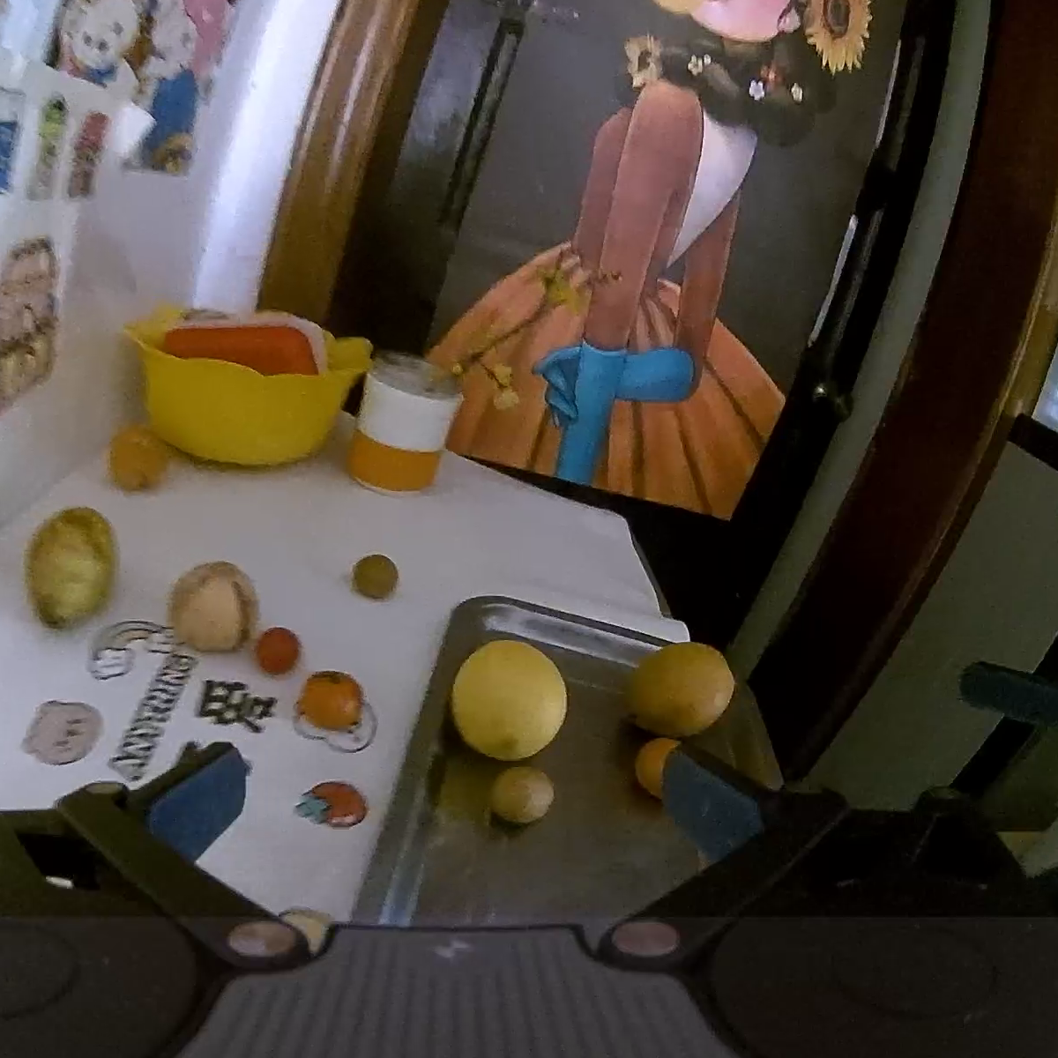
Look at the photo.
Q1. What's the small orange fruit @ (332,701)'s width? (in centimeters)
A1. 3 cm

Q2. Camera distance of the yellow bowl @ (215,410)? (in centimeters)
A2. 46 cm

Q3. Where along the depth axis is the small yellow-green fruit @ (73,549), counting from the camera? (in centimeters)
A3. 29 cm

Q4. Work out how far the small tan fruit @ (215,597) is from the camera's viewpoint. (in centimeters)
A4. 31 cm

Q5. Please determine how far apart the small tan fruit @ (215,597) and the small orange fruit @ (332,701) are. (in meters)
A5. 0.08 m

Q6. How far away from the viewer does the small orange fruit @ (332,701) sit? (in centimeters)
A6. 30 cm

